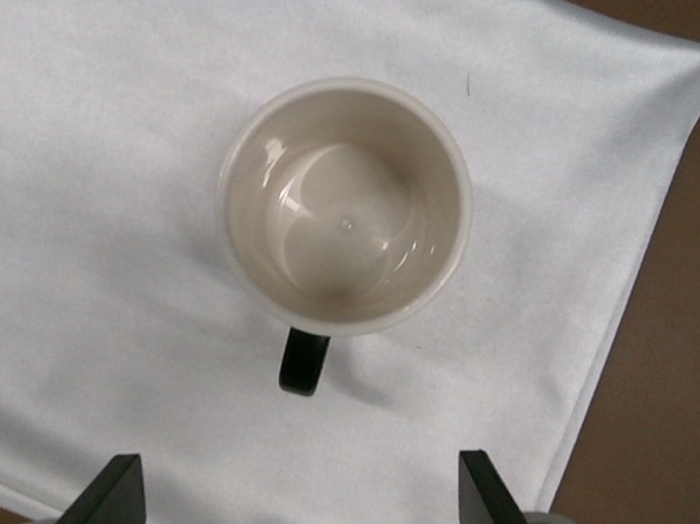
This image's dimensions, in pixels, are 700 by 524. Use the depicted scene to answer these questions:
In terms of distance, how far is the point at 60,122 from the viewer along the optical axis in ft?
0.93

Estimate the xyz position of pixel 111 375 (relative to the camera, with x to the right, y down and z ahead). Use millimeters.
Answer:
(-125, 60, 276)

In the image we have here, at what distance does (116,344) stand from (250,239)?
103 mm

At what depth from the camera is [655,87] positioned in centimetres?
27.7

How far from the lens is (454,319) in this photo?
279mm

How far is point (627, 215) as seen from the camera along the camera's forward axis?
0.905 ft

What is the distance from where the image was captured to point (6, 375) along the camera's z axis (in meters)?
0.27

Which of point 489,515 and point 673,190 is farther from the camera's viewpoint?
point 673,190

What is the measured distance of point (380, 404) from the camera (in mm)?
277

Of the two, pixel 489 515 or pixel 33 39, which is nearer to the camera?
pixel 489 515

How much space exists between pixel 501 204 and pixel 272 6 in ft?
0.53

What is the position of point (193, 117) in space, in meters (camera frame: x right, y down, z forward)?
(-0.083, -0.077, 0.283)

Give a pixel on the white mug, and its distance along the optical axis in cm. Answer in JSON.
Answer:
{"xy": [347, 202], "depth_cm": 28.1}

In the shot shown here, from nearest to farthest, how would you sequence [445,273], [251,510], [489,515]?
[489,515]
[445,273]
[251,510]

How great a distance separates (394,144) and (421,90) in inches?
2.01

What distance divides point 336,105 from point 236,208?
2.37 inches

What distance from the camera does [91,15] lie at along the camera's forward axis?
0.28m

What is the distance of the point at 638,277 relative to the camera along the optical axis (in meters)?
0.28
